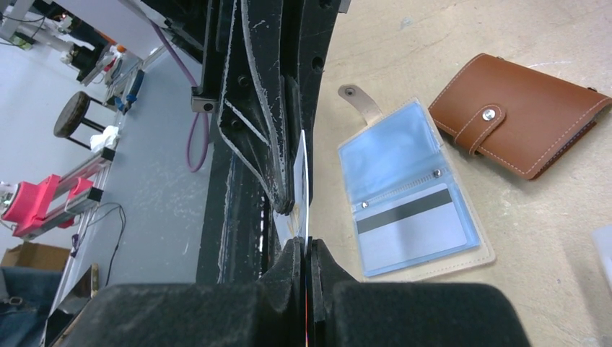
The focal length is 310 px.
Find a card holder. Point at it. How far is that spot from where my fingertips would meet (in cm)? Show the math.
Where the fingertips would meet: pixel (307, 233), depth: about 14.8 cm
Card holder: pixel (415, 220), depth: about 26.0 cm
Ahead = object depth - fingertip depth = 26.0 - 14.8 = 11.2 cm
Right of the fingertips: about 8.8 cm
Down from the fingertips: about 0.9 cm
Straight-line distance = sqrt(ahead^2 + right^2 + down^2) = sqrt(11.2^2 + 8.8^2 + 0.9^2) = 14.3 cm
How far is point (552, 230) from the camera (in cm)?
21.0
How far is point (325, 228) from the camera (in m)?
0.321
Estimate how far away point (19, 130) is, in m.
2.223
